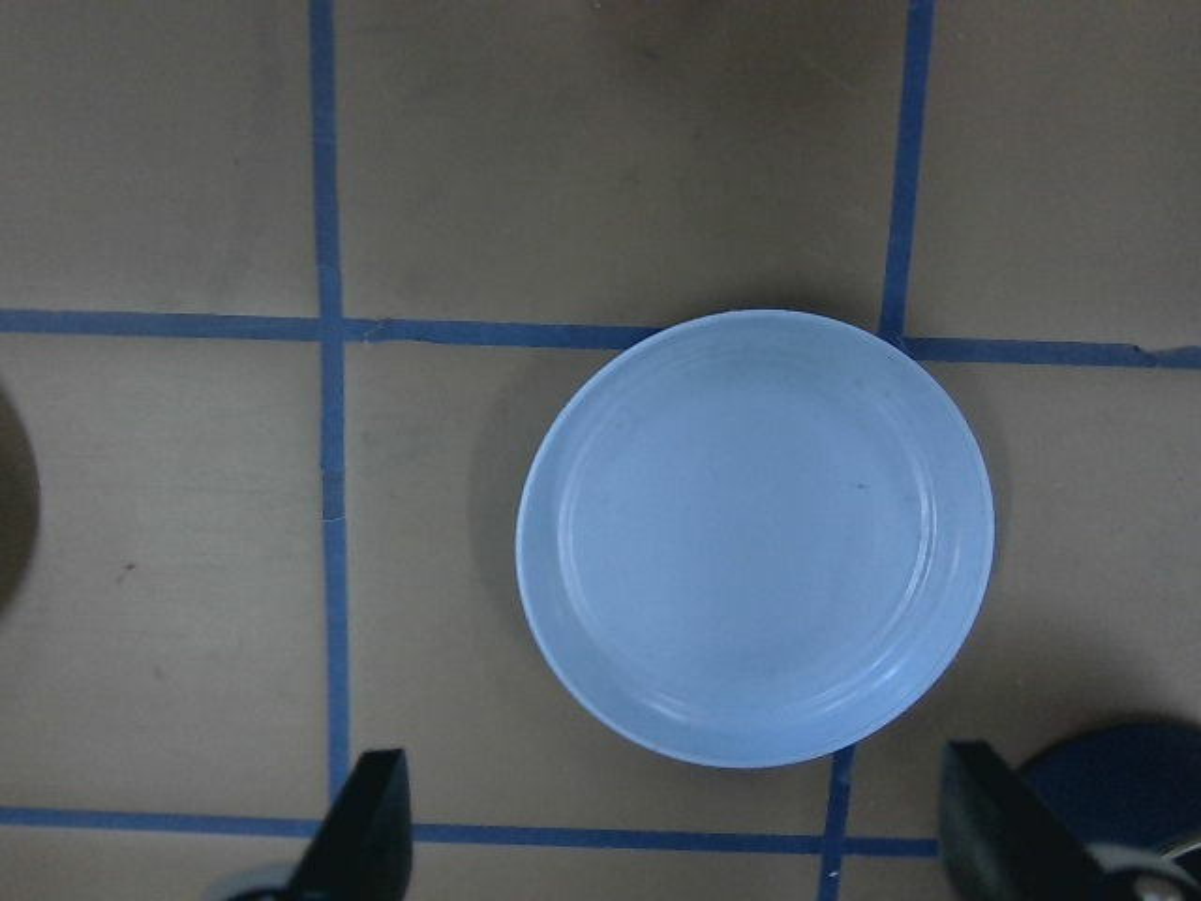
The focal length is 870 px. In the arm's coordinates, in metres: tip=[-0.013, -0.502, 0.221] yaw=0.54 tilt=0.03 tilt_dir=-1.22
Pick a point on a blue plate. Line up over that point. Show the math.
Blue plate: at (757, 515)
Spot straight below the gripper: (635, 510)
Gap right in the picture ≈ 0.054 m
Gap up in the picture ≈ -0.003 m
Picture right, in the arm's axes = (cos(yaw), sin(yaw)) = (cos(0.54), sin(0.54)) = (0.858, 0.514)
Picture up, in the arm's axes = (-sin(yaw), cos(yaw)) = (-0.514, 0.858)
Move = gap right · picture right + gap up · picture up = 0.054 · (0.858, 0.514) + (-0.003) · (-0.514, 0.858) = (0.048, 0.025) m
New position = tip + move = (-0.013, -0.502) + (0.048, 0.025) = (0.035, -0.477) m
Length of the move = √(0.048² + 0.025²) = 0.054 m
Already lined up (within 0.02 m)? 0.054 ≥ 0.02, so no
